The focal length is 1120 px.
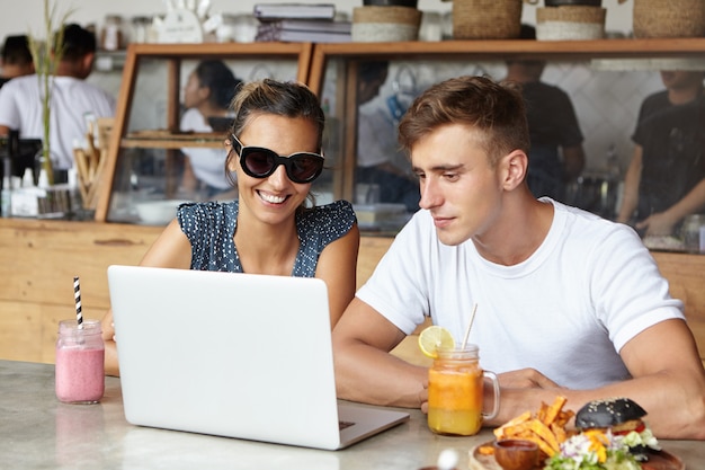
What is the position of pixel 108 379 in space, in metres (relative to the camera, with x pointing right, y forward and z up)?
(-0.48, 2.21, -0.28)

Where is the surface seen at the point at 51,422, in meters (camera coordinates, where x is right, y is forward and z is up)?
(-0.50, 1.85, -0.31)

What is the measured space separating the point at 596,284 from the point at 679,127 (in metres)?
1.62

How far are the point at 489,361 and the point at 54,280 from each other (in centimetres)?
245

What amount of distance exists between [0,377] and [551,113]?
7.14ft

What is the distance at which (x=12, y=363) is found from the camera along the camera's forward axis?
7.62 ft

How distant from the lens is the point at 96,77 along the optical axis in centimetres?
668

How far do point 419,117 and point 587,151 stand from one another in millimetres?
1745

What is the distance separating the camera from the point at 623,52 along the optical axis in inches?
141

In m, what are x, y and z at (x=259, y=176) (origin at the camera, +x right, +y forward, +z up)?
(-0.20, 2.44, 0.13)

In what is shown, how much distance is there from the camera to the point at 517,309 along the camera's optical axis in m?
2.20

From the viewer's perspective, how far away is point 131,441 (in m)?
1.74

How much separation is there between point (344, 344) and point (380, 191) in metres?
1.75

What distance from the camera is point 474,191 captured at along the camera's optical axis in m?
2.11

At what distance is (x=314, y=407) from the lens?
1.66 m

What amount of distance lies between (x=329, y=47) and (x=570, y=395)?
2282 millimetres

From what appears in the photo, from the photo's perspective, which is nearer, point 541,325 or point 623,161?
point 541,325

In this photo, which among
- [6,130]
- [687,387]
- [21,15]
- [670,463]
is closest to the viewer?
[670,463]

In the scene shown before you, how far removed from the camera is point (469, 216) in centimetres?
210

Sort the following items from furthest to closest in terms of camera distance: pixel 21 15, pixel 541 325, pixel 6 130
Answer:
pixel 21 15 > pixel 6 130 > pixel 541 325

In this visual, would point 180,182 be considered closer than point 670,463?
No

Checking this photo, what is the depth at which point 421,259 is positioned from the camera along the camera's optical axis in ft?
7.69
